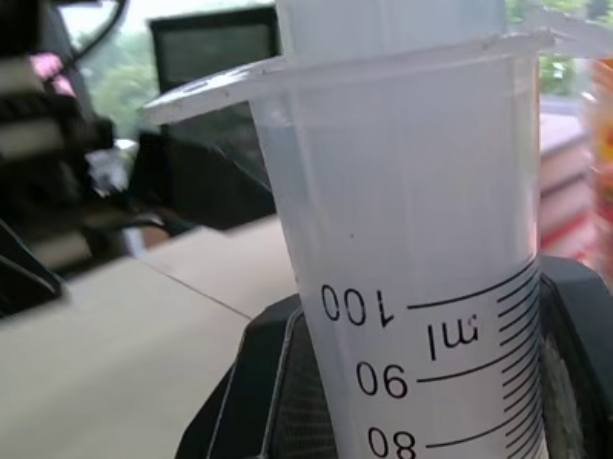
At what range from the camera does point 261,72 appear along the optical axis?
71 mm

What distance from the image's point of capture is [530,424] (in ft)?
0.259

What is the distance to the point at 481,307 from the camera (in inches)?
2.76

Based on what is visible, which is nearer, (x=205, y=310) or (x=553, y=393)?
(x=553, y=393)

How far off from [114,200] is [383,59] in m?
0.158

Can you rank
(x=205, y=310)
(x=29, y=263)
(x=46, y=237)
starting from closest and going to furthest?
1. (x=29, y=263)
2. (x=46, y=237)
3. (x=205, y=310)

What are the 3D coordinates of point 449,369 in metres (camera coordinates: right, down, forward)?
(0.017, 0.017, 0.071)

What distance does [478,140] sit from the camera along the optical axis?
66mm

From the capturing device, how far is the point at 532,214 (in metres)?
0.074

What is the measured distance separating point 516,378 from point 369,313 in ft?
0.073

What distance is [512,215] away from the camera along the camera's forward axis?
2.77 inches

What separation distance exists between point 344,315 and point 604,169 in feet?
1.171

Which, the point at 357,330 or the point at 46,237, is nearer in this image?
the point at 357,330

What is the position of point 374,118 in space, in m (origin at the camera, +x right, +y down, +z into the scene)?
(0.007, -0.012, 0.066)

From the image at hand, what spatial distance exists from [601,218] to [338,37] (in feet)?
1.229

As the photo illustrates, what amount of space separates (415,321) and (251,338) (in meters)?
0.022

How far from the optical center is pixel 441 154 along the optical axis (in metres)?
0.066

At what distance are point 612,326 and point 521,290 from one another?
0.45 inches

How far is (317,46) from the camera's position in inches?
2.75

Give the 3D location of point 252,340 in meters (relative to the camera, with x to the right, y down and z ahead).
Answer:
(-0.007, 0.014, 0.078)

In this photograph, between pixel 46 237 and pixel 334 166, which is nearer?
pixel 334 166

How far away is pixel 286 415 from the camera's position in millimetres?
68

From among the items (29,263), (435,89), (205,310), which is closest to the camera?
(435,89)
